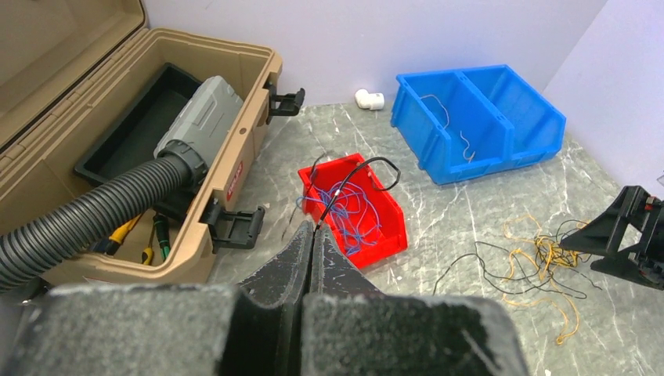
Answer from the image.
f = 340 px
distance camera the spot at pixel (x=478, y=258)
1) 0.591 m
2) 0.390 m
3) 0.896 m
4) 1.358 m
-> 1
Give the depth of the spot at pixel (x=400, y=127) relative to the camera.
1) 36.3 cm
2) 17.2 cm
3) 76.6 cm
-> 3
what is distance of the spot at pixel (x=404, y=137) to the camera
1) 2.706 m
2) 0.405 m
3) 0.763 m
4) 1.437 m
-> 3
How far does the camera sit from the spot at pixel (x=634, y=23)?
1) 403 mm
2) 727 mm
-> 2
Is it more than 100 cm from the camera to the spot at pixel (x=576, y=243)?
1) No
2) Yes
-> 1
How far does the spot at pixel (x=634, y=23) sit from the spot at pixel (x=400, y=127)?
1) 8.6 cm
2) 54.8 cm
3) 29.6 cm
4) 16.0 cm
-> 2
